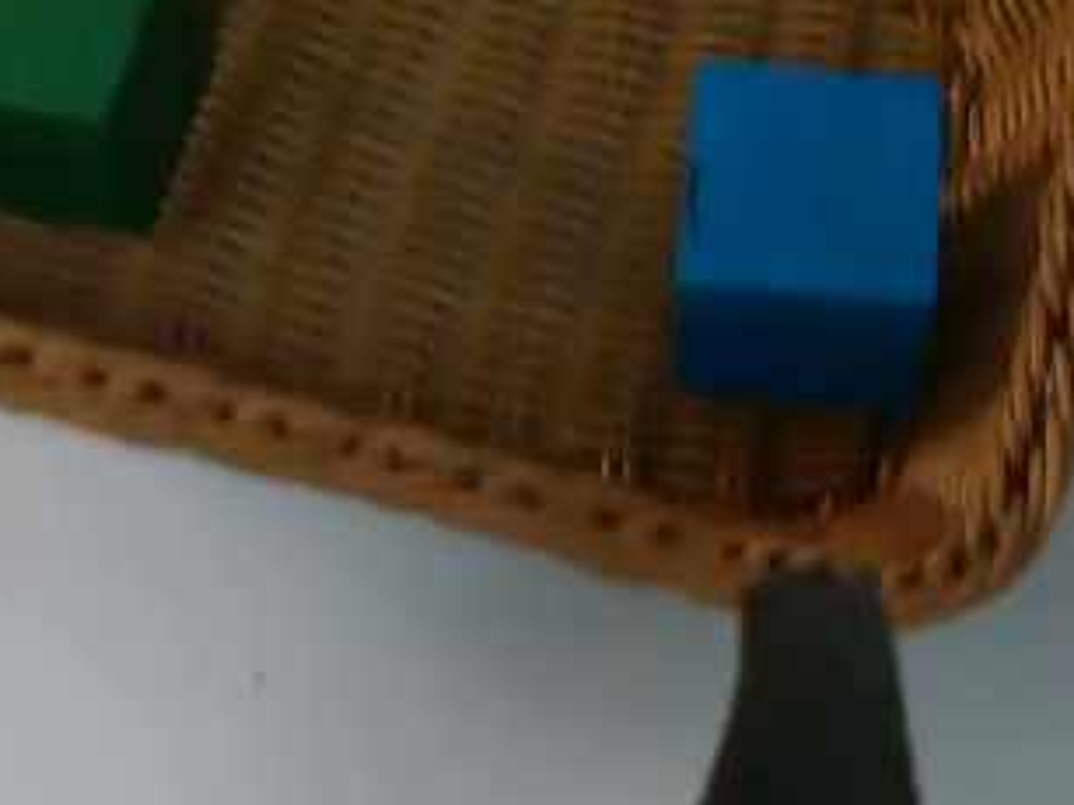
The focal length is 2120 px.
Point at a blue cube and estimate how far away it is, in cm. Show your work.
Pixel: (816, 169)
Endpoints: (795, 404), (824, 70)
Span in pixels = √((824 − 795)² + (404 − 70)²) = 335 px
True span ≈ 6.9 cm
Depth = focal length × true span ÷ span in pixels = 2120 × 6.9 ÷ 335 = 43.7 cm
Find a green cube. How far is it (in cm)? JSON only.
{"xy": [36, 68], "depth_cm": 41.6}
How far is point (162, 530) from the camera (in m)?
0.438
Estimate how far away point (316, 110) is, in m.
0.470
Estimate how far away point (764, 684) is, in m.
0.102
